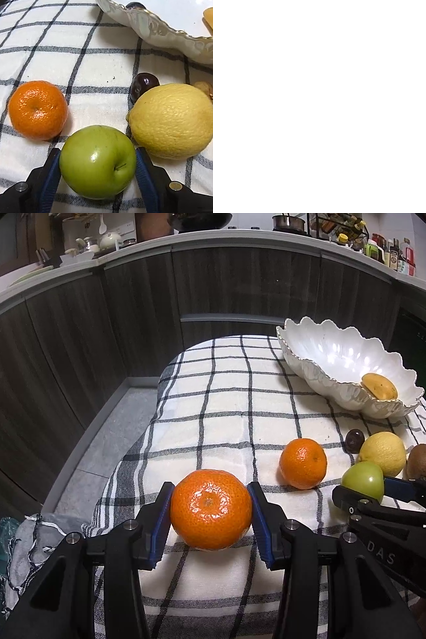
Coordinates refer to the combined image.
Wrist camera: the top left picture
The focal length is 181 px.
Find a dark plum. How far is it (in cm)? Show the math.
Location: (143, 85)
Endpoints: (130, 93), (154, 75)
Size in pixels = √((154 - 130)² + (93 - 75)²) = 30 px
Real size ≈ 2.6 cm
Distance = focal length × real size / size in pixels = 181 × 2.6 / 30 = 15.7 cm
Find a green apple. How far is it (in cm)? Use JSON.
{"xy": [98, 161], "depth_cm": 9.4}
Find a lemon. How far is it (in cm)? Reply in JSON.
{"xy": [172, 121], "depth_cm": 9.9}
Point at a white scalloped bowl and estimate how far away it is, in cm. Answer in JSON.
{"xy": [153, 23], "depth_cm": 12.5}
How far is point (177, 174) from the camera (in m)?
0.125
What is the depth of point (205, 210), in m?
0.061
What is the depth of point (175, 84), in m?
0.118
